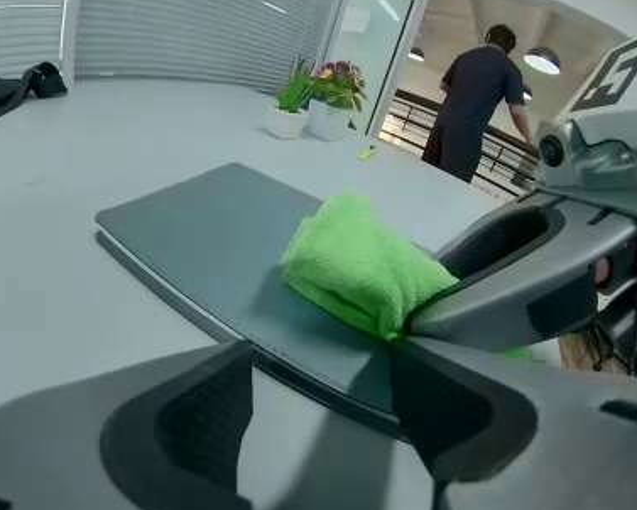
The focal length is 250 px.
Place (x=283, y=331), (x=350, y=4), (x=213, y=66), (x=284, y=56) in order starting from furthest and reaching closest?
(x=350, y=4), (x=284, y=56), (x=213, y=66), (x=283, y=331)

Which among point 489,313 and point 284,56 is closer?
point 489,313

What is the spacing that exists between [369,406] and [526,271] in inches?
3.18

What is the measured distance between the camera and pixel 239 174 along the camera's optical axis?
0.718ft

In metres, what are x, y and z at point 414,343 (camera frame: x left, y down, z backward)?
(-0.034, 0.032, -0.087)

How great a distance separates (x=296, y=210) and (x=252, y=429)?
15.2 centimetres

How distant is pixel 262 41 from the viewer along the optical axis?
2.507 feet

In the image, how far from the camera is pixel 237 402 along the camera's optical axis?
0.260ft

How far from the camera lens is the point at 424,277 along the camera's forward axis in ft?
0.34

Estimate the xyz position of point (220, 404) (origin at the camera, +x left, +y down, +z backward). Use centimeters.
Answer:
(2.9, 4.5, -6.9)

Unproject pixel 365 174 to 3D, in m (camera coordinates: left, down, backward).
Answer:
(-0.069, -0.116, -0.353)

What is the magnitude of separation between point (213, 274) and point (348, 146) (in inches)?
16.61

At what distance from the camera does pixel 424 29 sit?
10.039ft

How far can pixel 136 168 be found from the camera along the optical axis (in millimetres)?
201

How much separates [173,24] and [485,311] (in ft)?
3.11

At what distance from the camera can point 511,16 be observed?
218.8cm

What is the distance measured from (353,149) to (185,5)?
0.70 m

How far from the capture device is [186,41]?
572 mm

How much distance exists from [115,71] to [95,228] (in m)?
0.73

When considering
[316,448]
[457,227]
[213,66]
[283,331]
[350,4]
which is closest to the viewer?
[316,448]

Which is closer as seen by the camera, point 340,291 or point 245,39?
point 340,291

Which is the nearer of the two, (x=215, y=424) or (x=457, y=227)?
(x=215, y=424)

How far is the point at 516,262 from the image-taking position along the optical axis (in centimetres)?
8.8
